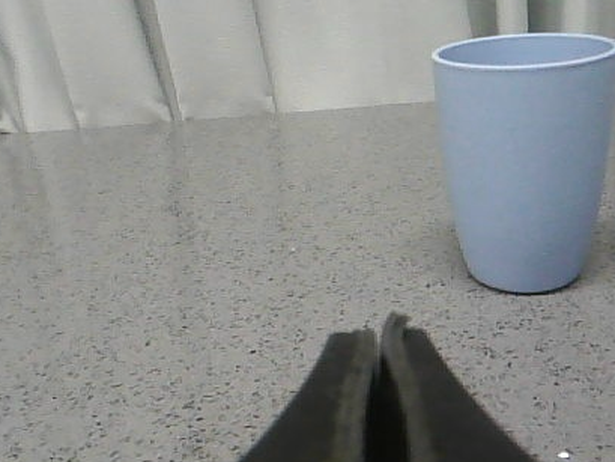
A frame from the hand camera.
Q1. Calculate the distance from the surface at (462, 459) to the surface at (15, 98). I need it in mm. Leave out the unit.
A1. 696

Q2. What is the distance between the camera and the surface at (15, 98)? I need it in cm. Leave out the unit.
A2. 69.9

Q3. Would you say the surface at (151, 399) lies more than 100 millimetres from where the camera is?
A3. Yes

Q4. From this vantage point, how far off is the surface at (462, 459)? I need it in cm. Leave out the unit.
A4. 7.8

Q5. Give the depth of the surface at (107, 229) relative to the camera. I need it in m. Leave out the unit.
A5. 0.459

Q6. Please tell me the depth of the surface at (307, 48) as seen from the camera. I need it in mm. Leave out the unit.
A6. 667

